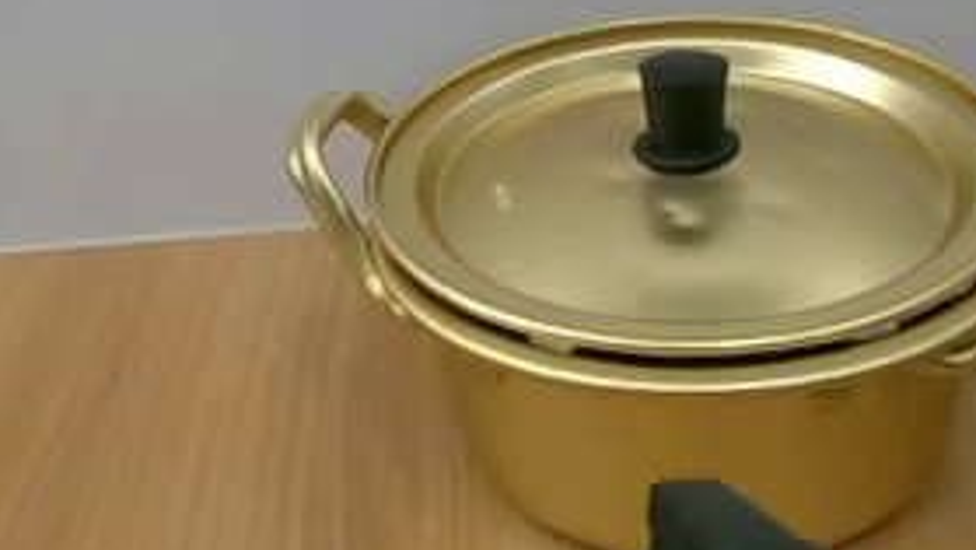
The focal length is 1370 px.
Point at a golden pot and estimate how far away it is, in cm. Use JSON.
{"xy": [701, 415], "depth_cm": 29.3}
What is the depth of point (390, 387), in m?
0.411
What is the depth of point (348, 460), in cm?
38.2
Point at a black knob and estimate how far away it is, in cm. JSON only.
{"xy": [683, 110], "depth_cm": 34.0}
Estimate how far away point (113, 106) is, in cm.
49.6
